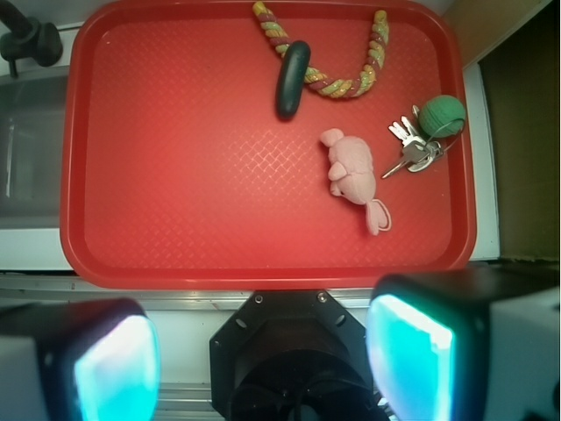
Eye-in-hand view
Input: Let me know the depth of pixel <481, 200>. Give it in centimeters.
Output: 29.8 centimeters
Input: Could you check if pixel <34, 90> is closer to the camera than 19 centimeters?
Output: nope
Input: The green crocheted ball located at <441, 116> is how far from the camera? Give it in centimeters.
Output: 25.9 centimeters
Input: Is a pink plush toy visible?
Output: yep
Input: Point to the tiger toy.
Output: not in this picture
